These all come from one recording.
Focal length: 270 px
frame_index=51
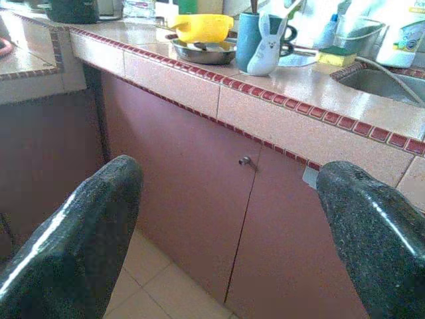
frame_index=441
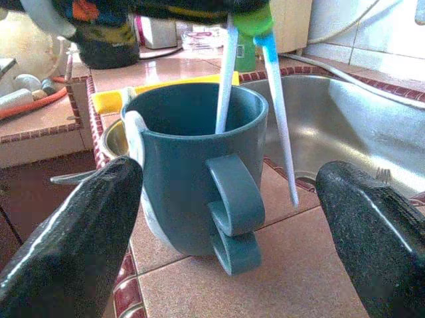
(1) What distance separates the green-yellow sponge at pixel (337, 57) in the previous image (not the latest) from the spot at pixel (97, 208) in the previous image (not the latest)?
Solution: About 26.5 inches
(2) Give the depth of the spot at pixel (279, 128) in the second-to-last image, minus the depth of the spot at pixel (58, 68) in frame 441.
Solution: -20.7 inches
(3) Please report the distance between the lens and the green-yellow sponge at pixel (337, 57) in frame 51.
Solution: About 23.9 inches
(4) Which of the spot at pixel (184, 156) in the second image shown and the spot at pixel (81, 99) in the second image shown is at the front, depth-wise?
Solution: The spot at pixel (184, 156) in the second image shown
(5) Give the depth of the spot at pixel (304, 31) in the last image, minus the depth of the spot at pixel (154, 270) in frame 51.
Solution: -12.4 inches
